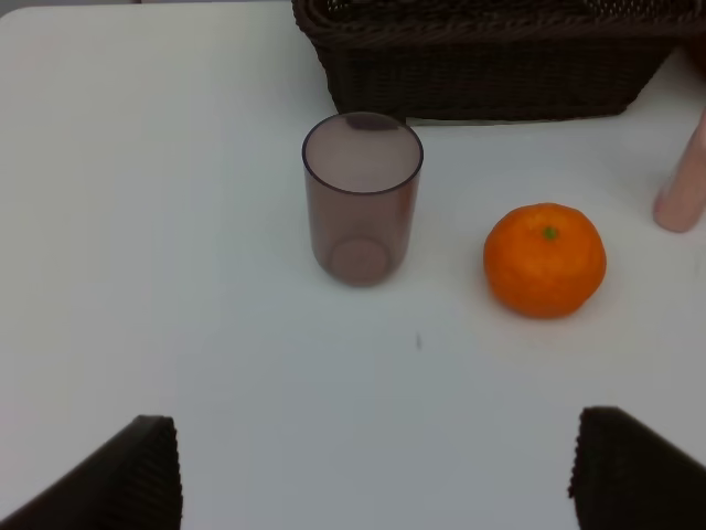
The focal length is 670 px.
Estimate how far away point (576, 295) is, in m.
0.40
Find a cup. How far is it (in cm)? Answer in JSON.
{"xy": [362, 199], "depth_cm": 36.8}
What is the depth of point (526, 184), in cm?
50.4
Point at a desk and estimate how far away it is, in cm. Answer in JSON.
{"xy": [167, 277], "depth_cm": 44.4}
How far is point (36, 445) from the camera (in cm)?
37.6
